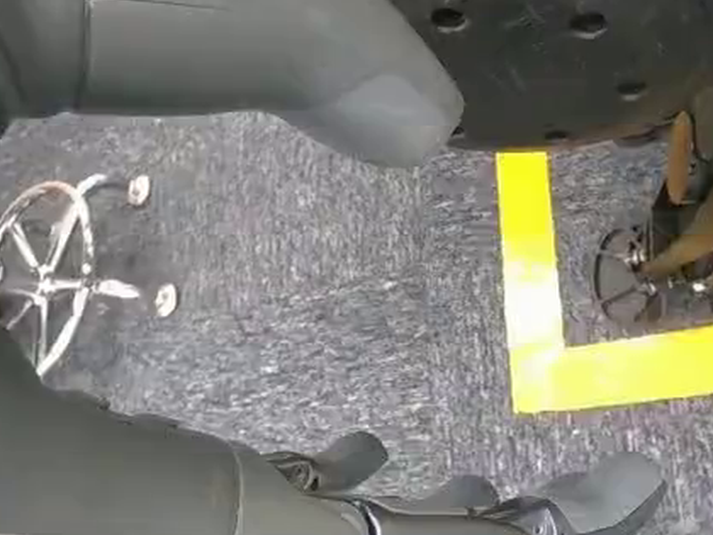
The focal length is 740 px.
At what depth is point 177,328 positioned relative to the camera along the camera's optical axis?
1092 millimetres

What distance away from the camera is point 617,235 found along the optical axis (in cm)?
69.7

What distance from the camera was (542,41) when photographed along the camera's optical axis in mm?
174

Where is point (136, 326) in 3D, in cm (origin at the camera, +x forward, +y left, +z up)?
(114.6, 32.0, -9.0)

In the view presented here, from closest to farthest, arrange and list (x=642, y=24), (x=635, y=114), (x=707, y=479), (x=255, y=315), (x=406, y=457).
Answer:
(x=642, y=24)
(x=635, y=114)
(x=707, y=479)
(x=406, y=457)
(x=255, y=315)

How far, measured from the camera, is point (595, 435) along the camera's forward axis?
68.2cm

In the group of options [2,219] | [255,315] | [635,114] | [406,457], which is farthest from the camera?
[2,219]

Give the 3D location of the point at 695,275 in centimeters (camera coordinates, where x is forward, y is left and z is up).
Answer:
(58.3, -28.4, -0.7)

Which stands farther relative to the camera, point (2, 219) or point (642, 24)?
point (2, 219)

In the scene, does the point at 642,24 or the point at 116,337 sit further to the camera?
the point at 116,337

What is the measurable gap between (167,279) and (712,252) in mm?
815

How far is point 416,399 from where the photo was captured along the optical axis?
0.821 meters

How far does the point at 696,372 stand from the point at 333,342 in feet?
1.436

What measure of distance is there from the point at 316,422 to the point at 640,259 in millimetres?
458

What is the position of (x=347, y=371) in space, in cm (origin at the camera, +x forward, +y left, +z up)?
(89.0, 0.8, -12.5)

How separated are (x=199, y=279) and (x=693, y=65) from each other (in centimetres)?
96.1

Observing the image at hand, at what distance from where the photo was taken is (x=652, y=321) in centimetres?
66.9

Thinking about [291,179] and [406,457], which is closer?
[406,457]

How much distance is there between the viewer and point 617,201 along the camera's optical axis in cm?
72.3

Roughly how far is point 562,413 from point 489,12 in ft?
1.982

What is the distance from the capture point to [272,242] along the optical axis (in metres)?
1.016

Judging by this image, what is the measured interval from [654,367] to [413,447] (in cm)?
28.3

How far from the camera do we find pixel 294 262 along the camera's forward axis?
0.984 metres
